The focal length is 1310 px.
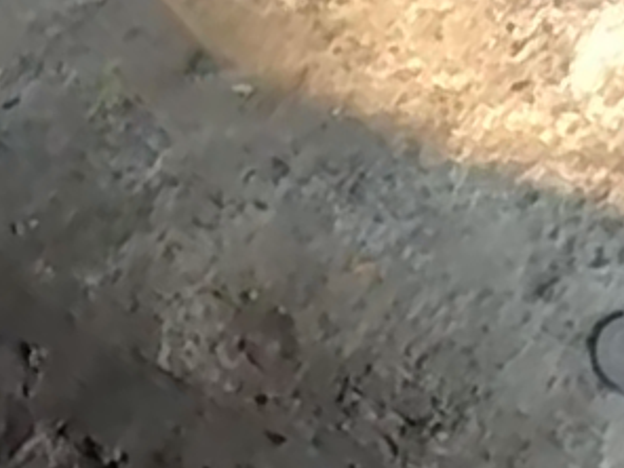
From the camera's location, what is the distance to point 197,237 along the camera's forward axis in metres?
0.739

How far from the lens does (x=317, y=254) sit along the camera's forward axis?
2.423 feet

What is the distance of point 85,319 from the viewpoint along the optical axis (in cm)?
69.8

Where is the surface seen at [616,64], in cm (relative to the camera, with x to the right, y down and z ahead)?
(18.3, -10.3, 80.5)

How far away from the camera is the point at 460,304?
0.717 meters

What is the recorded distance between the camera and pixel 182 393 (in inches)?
26.55

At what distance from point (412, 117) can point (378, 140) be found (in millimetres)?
26

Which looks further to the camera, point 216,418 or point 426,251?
point 426,251

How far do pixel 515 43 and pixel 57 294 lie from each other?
322 mm

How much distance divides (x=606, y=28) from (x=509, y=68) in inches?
2.60

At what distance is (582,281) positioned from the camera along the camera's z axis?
71.4 centimetres

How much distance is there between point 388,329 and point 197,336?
0.340 feet

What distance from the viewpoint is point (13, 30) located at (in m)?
0.833

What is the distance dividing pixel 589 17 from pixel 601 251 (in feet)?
0.567

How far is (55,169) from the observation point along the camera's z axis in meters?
0.764

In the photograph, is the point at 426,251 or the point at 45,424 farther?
the point at 426,251

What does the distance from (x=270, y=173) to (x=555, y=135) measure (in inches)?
6.57

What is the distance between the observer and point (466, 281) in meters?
0.722

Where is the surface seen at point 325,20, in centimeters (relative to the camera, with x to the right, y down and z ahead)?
(0.9, -13.5, 83.1)

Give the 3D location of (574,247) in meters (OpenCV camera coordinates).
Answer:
(0.142, 0.007, 0.725)
